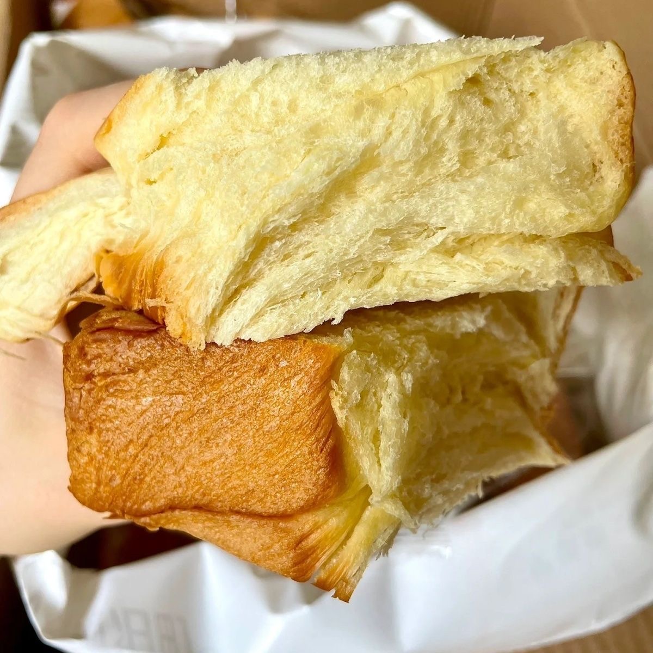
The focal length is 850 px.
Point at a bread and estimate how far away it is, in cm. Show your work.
Pixel: (314, 424)
Endpoints: (72, 456), (554, 397)
Apparent size = √((554 - 72)² + (456 - 397)²) = 486 px
Physical size ≈ 10.5 cm
Depth = focal length × physical size / apparent size = 850 × 10.5 / 486 = 18.4 cm
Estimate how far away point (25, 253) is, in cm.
19.1
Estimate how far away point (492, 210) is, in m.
0.171
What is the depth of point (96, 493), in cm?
19.0
